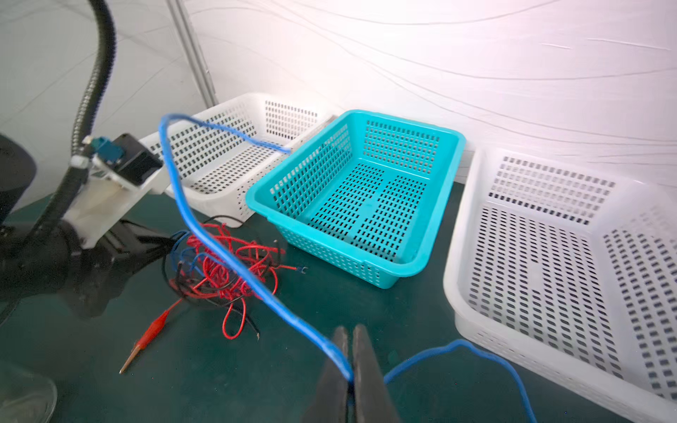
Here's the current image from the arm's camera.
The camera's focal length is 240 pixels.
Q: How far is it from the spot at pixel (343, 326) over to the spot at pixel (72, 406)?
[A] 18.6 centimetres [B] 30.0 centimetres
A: B
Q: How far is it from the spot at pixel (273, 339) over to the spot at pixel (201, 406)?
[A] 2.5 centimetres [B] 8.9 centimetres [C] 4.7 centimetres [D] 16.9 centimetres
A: B
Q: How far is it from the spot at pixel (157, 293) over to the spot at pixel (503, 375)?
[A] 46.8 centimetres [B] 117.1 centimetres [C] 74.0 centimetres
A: A
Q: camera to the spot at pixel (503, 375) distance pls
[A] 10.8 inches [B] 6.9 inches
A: A
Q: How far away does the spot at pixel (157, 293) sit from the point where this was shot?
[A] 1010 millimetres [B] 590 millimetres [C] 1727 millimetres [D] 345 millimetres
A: D
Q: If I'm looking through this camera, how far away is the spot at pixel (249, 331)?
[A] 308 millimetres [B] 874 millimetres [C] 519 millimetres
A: A
